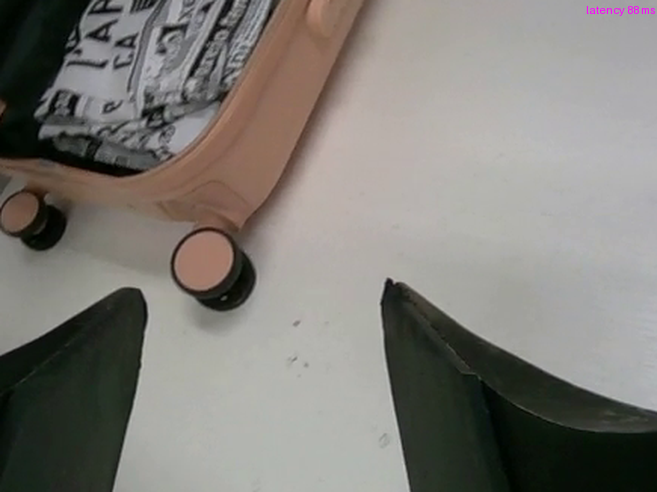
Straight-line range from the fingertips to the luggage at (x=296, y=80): 34 cm.
